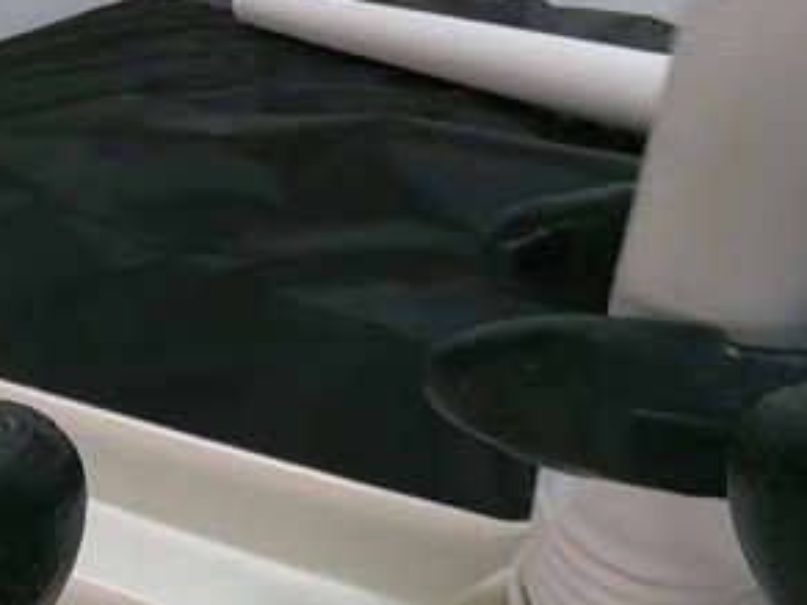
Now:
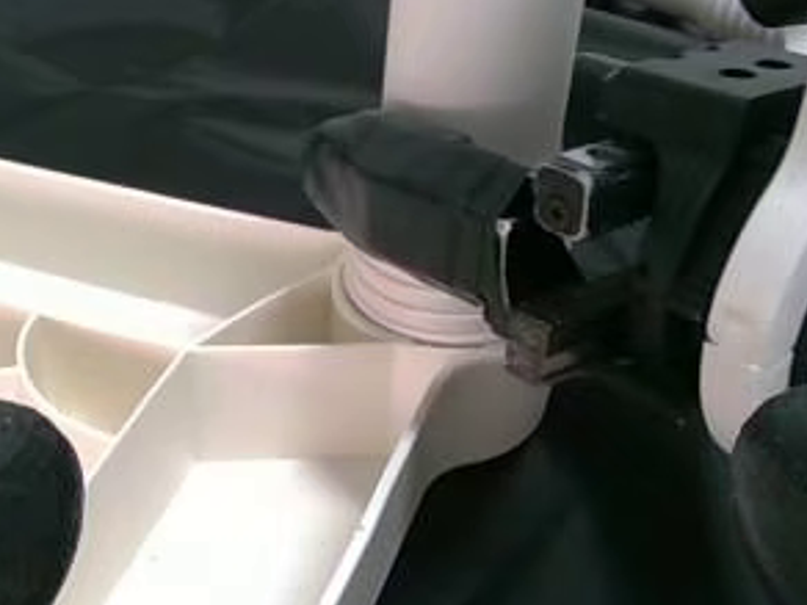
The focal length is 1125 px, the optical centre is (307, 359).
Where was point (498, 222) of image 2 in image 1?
moved
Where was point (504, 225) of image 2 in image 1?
moved
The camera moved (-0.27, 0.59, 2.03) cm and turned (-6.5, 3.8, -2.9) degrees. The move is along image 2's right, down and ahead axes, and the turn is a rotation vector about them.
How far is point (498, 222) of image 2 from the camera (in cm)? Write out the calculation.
In image 1: it moved, so can't triangulate
Estimated depth: about 17.5 cm
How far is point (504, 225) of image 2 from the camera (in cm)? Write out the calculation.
In image 1: it moved, so can't triangulate
Estimated depth: about 17.5 cm
